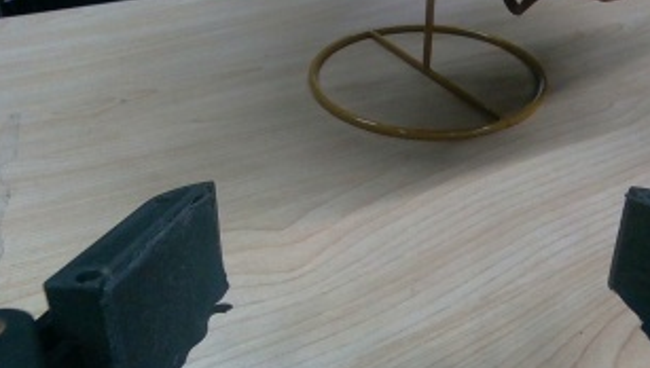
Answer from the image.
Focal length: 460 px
Tell me the depth offset from the point at (178, 197) to the point at (475, 39). (Unit: centimetres) 26.4
Tell me the depth offset from the point at (642, 337) to the point at (121, 161). (Unit: centimetres) 11.0
Tell me the depth offset from the point at (572, 221) to the point at (208, 34). (Unit: centimetres) 19.2
Estimate the true distance between the point at (178, 197) and the point at (121, 161). (Unit: centimetres) 19.1
In this picture, how far from the camera is the point at (128, 77) in centimetres? 34.2
Calculate the distance from the point at (128, 77) to the point at (475, 39). (Unit: centimetres) 26.0
Straight-line distance, the point at (572, 221) to the point at (642, 337) in centimetres? 6.1
